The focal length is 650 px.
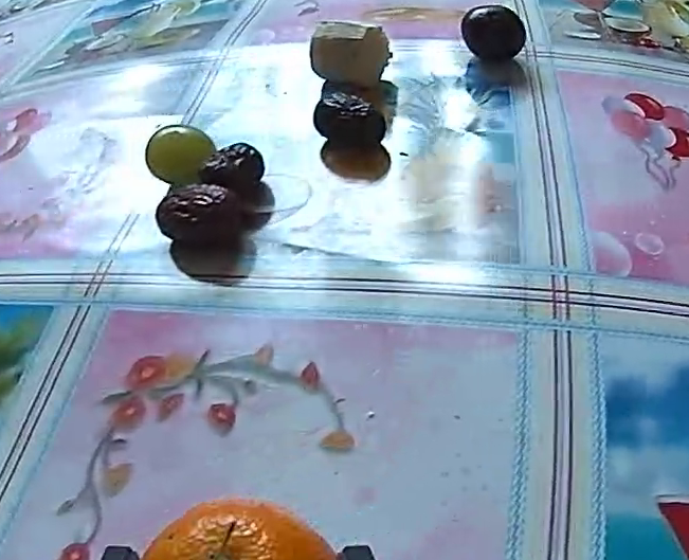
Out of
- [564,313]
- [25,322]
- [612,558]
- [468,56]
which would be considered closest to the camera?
[612,558]

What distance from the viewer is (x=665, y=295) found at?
176 millimetres

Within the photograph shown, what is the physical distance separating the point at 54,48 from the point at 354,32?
0.23 m

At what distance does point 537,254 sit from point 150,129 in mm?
173

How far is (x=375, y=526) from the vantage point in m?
0.14

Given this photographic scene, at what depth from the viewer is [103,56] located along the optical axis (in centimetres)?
34.6

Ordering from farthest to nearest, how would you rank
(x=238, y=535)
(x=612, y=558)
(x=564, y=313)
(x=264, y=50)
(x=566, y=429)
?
(x=264, y=50) → (x=564, y=313) → (x=566, y=429) → (x=612, y=558) → (x=238, y=535)

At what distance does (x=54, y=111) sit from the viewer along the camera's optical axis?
1.005 feet

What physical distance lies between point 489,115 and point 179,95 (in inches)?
5.54

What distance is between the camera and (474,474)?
0.476ft

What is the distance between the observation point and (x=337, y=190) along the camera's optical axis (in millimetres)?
224

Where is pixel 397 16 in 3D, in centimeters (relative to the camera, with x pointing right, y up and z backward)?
(3.1, 13.8, -32.1)

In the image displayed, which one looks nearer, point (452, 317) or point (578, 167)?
point (452, 317)

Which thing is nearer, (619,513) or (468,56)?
(619,513)

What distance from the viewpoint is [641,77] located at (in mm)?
263

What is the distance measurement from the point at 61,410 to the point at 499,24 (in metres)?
0.23

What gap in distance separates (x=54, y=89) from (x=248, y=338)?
9.07 inches

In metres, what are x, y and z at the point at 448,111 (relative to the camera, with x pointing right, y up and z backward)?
(0.042, 0.068, -0.253)

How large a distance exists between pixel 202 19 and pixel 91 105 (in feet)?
0.31

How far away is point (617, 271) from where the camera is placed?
7.27 inches

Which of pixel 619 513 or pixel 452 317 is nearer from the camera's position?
pixel 619 513

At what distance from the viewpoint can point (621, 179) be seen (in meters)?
0.21

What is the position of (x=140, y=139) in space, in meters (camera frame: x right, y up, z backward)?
(-0.086, 0.063, -0.269)
